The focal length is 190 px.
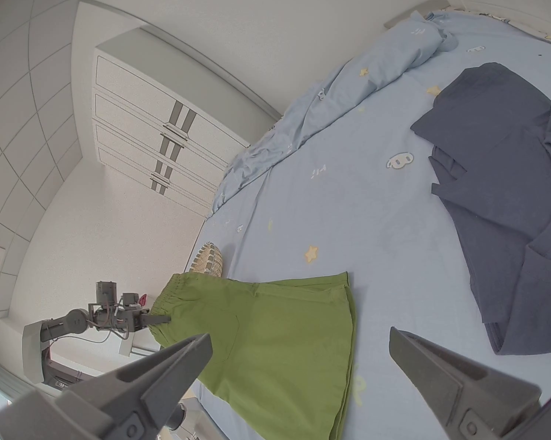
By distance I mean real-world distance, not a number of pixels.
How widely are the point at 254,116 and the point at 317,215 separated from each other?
150.0cm

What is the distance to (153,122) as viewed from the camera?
4.634 ft

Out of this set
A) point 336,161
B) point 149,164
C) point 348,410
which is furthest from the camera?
point 149,164

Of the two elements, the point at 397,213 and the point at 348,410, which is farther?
the point at 397,213

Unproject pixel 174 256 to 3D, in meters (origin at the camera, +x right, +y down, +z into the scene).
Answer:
(-1.569, 0.526, 2.769)

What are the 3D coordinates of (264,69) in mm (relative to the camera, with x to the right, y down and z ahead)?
(-115, -1232, 1370)

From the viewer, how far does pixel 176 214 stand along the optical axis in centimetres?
257.4

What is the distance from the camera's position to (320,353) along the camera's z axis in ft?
0.750

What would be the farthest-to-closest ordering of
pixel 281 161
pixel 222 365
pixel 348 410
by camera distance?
pixel 281 161 > pixel 222 365 > pixel 348 410

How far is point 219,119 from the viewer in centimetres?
134.5

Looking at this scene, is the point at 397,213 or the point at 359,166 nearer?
the point at 397,213

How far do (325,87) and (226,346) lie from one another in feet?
2.841

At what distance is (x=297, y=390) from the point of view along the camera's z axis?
0.700 ft

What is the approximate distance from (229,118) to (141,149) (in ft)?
3.410

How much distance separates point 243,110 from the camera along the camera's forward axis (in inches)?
60.06

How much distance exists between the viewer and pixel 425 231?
205 mm

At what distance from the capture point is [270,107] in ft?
5.434

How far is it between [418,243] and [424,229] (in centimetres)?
2.1

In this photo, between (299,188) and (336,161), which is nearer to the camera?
(336,161)

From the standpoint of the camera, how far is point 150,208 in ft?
8.168

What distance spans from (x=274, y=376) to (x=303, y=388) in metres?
0.064

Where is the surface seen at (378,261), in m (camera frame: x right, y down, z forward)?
(0.144, 0.056, 0.241)

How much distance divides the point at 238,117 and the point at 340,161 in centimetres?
131.4
